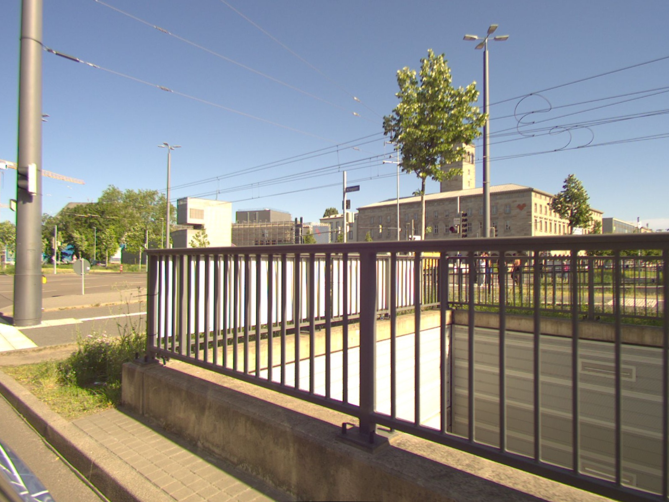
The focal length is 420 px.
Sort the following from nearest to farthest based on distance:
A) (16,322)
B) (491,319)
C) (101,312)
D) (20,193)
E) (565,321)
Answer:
(565,321) → (491,319) → (20,193) → (16,322) → (101,312)

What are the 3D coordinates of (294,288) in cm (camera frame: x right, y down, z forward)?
(-48, 45, 512)

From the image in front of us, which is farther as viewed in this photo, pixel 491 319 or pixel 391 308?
pixel 491 319

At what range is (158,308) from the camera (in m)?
11.4

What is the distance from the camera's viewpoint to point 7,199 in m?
8.47

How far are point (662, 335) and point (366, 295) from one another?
13.6 feet

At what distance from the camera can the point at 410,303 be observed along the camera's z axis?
7.04 meters

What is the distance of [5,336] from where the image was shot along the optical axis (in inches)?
296

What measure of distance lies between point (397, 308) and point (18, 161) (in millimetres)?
8287

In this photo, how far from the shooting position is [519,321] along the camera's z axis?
7005mm

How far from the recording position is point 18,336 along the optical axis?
7487 mm

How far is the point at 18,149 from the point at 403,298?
8.33 meters

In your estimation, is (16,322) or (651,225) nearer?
(651,225)

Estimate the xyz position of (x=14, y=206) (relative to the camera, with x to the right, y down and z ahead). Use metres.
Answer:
(-6.58, -0.89, 8.61)

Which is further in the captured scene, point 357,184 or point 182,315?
point 357,184

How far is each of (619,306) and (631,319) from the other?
1.35 ft

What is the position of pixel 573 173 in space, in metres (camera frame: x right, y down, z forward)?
(12.25, -3.87, 21.33)

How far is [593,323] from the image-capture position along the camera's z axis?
6.30 meters

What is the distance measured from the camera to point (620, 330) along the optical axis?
6104 millimetres

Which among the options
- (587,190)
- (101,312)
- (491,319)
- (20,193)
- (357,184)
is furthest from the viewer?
(587,190)

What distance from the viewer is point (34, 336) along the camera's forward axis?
7535mm

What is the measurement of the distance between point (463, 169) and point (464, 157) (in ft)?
0.98

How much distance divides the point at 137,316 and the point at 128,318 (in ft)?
1.08
